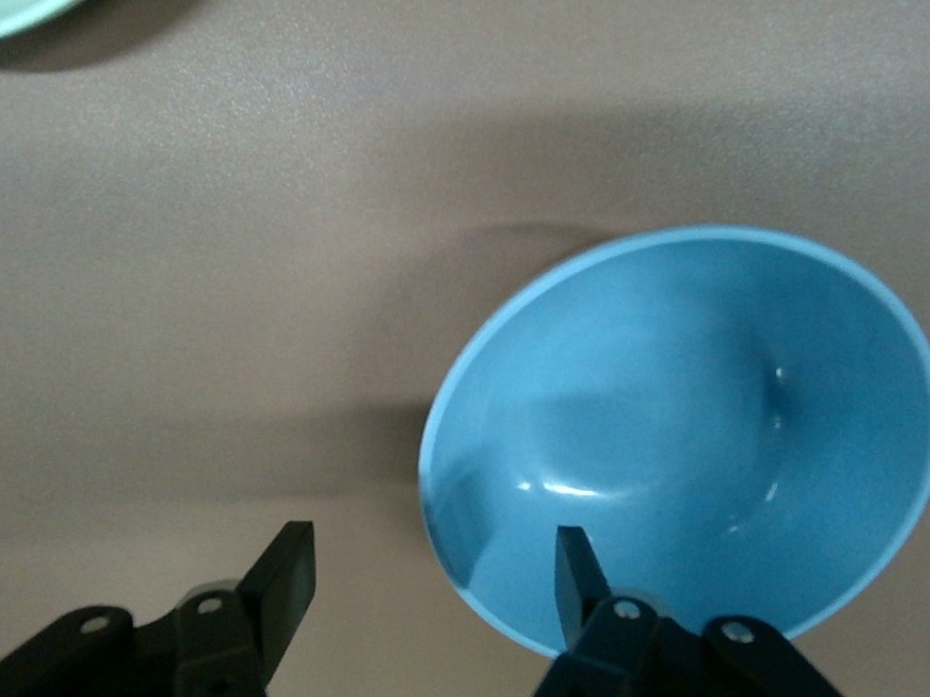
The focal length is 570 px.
**Question:** Compute the x-y correction (tool frame, no approach) needed to point the gripper at the blue bowl at (702, 395). Report lengths in mm.
**Answer:** 91 mm right; 45 mm up

**Question:** Along the viewing direction, how far away is the blue bowl at (702, 395), in mm?
**Answer:** 194 mm

